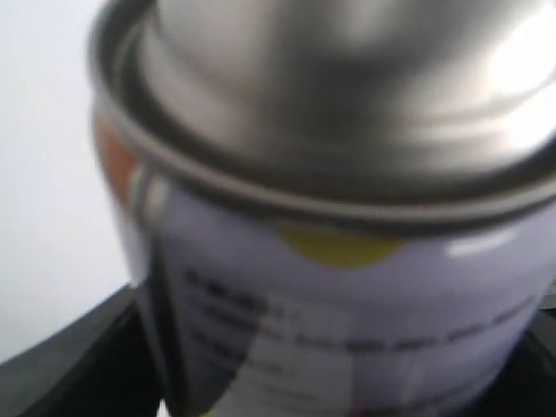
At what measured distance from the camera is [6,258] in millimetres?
165

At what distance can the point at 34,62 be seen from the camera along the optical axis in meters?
0.184

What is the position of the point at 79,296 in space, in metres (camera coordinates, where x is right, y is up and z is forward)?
(-0.063, -0.028, 0.184)

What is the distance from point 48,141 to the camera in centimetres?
18.3

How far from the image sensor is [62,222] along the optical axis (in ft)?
0.600

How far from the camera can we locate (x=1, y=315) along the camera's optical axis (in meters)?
0.161

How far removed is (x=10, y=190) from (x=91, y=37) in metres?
0.070

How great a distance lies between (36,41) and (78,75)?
18mm

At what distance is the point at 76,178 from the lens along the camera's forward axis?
0.190 m

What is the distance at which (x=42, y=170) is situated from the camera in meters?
0.179

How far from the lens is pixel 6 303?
0.533 feet

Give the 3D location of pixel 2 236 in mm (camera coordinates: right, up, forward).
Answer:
(-78, -8, 165)

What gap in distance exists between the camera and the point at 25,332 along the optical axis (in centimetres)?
16.7

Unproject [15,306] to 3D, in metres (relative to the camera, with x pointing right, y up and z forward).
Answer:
(-0.074, -0.027, 0.165)
